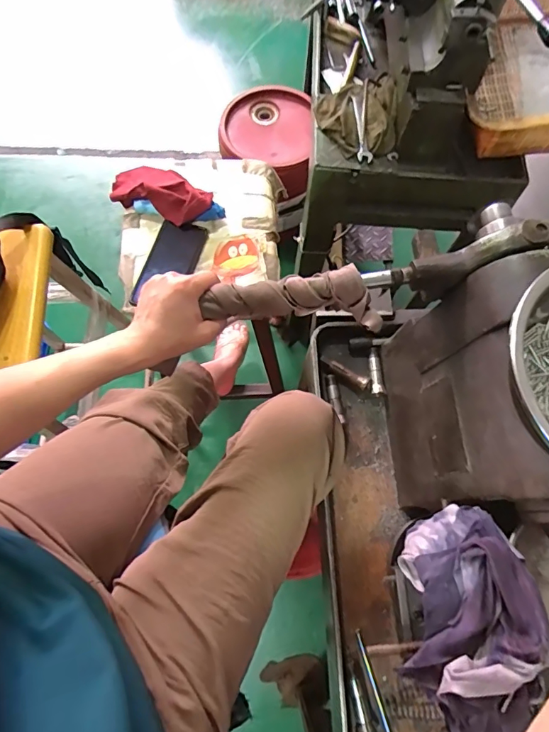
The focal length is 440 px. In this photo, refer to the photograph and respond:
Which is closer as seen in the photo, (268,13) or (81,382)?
(81,382)

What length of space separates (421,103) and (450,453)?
0.552 metres

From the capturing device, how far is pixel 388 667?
0.532 metres

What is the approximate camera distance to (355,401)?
641mm

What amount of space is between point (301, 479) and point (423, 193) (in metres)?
0.579

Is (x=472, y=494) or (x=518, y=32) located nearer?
(x=472, y=494)

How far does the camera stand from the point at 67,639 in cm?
32.0

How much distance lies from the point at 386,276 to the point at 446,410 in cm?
16.1

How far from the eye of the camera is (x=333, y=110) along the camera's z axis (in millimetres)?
780

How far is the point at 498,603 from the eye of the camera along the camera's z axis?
1.096ft

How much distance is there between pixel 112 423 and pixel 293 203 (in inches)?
39.74

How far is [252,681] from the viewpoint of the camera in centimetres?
110.0

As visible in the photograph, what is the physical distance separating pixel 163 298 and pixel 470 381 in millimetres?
311

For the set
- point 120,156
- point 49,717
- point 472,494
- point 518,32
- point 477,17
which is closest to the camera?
point 49,717

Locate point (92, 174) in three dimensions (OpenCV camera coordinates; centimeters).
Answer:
(-68.7, -72.2, 166.1)

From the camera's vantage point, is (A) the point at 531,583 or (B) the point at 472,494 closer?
(A) the point at 531,583

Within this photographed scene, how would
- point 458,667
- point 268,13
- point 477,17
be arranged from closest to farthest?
point 458,667, point 477,17, point 268,13

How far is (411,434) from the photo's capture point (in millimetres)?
559

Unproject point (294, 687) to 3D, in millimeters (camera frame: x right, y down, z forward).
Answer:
(47, 774, 1057)

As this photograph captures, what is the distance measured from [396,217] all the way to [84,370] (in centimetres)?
66.7

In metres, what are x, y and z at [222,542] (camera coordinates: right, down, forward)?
(-0.050, 0.170, 0.424)

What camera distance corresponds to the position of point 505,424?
15.23 inches

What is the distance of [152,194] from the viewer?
0.712 meters
